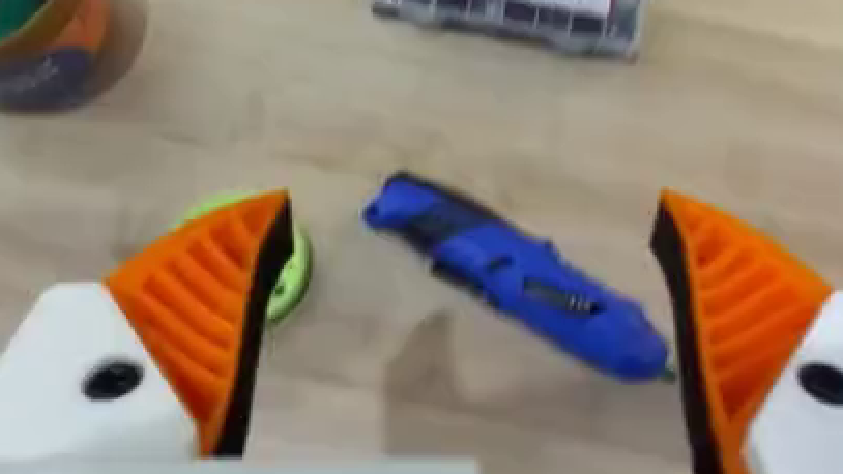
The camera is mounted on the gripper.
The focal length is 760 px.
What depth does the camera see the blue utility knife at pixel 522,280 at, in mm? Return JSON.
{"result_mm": 450}
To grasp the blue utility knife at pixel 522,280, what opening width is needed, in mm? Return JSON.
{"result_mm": 52}
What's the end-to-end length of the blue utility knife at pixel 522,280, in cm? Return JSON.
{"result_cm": 20.0}
